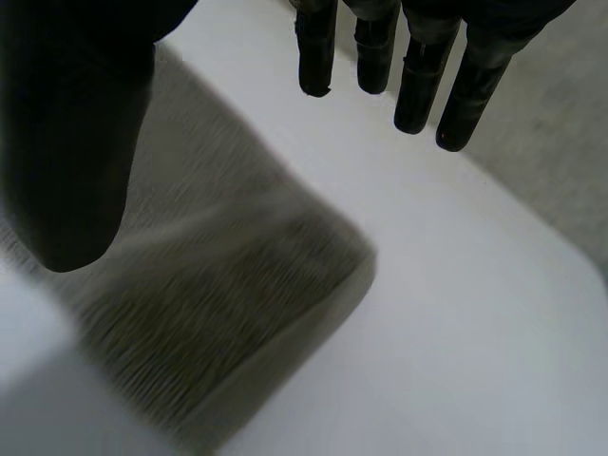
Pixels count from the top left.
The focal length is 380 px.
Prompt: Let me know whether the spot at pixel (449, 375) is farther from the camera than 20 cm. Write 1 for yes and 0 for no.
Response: 1

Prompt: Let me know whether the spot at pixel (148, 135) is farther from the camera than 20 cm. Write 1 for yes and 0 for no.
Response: 1

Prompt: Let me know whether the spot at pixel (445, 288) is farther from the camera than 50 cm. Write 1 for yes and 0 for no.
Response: 0

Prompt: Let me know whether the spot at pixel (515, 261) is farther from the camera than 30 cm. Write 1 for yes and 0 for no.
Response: 1

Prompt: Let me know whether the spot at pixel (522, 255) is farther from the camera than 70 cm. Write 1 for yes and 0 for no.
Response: 0

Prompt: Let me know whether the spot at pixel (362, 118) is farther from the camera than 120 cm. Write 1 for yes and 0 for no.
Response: 0

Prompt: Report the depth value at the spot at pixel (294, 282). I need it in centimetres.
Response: 24 cm

